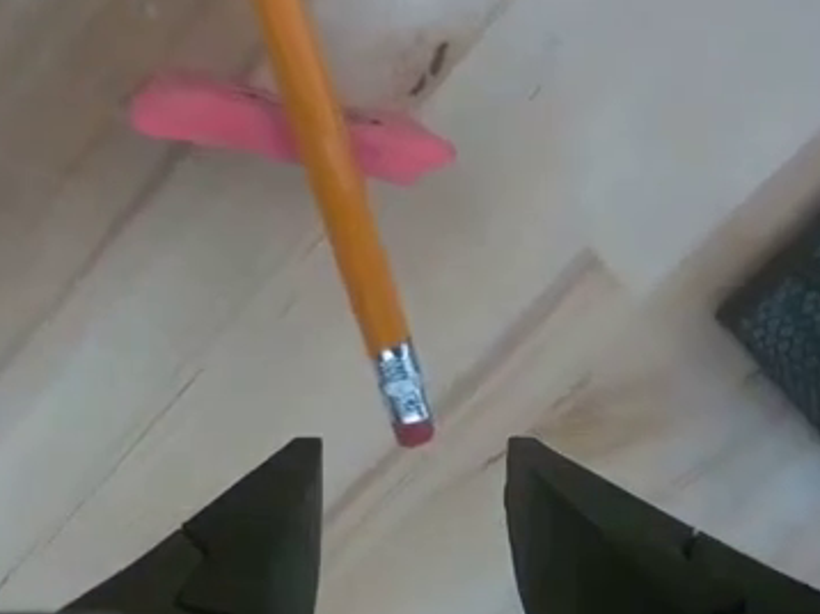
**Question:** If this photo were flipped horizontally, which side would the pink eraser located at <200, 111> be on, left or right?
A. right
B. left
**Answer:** A

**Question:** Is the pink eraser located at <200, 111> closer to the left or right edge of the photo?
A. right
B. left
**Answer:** B

